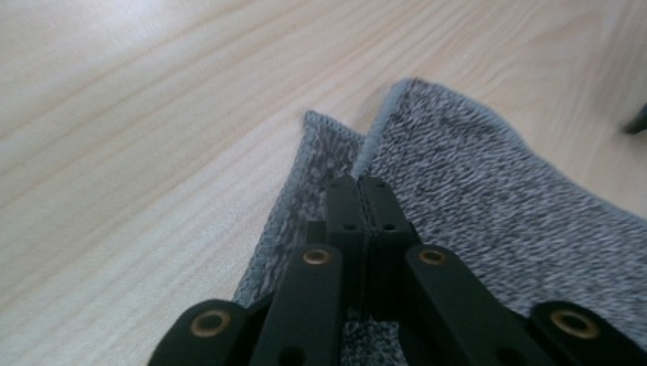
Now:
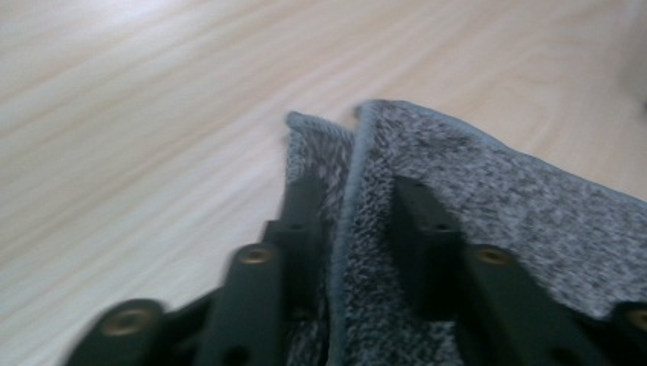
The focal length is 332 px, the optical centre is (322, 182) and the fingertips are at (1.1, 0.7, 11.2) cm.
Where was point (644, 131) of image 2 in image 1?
[619, 154]
